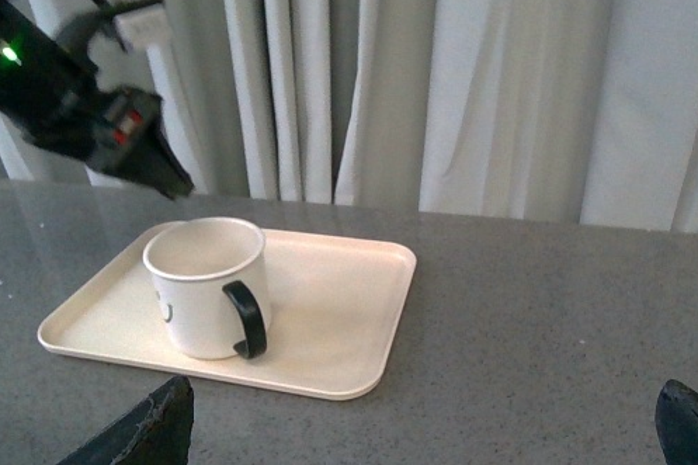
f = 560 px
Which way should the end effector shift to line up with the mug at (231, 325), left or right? Left
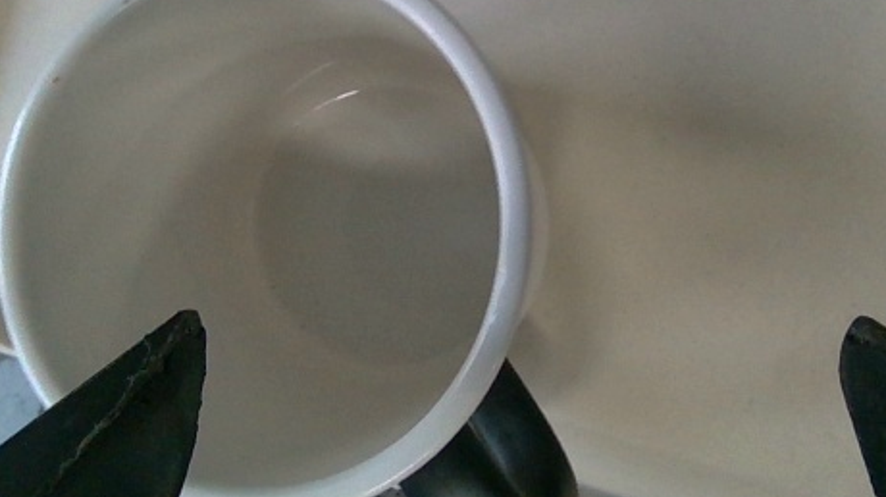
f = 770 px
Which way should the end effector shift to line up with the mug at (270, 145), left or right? Left
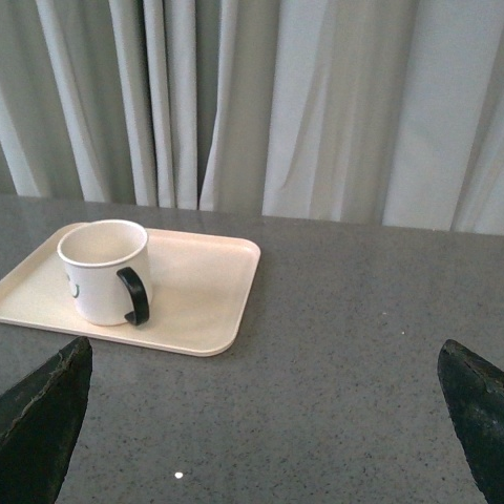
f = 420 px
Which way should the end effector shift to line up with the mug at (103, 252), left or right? Left
